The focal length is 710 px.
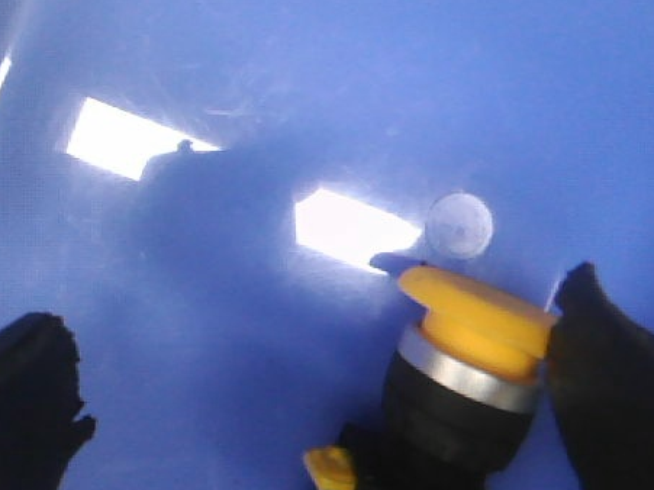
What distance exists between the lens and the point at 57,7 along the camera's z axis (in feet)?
0.50

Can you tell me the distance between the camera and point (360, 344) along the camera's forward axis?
16.4 cm

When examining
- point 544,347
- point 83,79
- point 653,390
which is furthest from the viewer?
point 83,79

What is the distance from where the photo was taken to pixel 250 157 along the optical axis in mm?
160

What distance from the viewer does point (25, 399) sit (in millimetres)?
90

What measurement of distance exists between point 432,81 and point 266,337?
0.229 ft

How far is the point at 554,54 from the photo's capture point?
166 mm

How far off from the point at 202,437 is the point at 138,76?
8.2 cm

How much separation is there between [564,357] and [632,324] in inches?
0.67

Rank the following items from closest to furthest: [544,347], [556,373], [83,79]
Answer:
[556,373]
[544,347]
[83,79]

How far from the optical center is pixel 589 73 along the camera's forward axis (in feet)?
0.55

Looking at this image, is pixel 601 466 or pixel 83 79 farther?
pixel 83 79

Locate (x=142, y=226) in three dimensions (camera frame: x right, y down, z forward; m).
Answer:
(-0.041, -0.004, 0.158)

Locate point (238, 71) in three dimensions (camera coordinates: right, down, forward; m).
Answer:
(-0.020, -0.039, 0.158)

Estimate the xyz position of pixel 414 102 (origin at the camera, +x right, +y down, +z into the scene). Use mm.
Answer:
(20, -33, 163)

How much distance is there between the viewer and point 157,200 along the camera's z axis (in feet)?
0.52

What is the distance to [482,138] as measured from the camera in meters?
0.17

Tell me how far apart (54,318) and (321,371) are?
2.97 inches

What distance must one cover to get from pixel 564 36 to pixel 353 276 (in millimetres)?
75

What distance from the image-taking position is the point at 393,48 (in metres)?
0.16

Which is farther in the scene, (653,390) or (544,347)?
(544,347)

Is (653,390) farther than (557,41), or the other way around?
(557,41)
